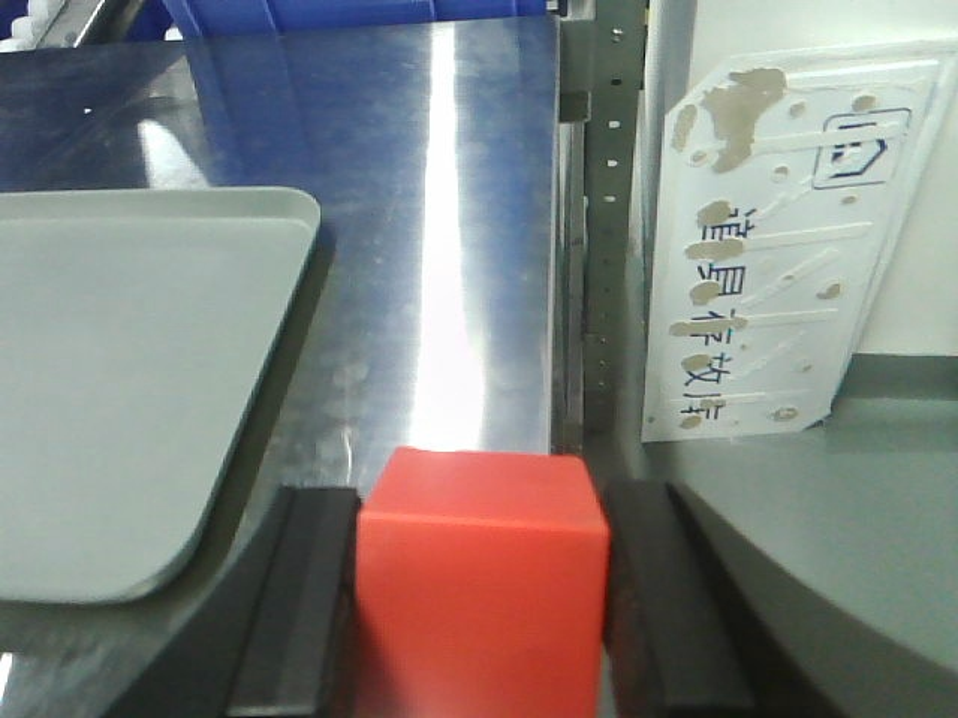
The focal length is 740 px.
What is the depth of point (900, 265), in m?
0.986
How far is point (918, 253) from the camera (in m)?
0.974
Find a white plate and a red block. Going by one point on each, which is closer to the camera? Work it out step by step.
White plate: at (142, 389), depth ~ 33.9 cm
Red block: at (482, 575), depth ~ 9.5 cm
Compare the depths: 9.5 < 33.9
Closer to the camera: red block
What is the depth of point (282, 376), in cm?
33.0
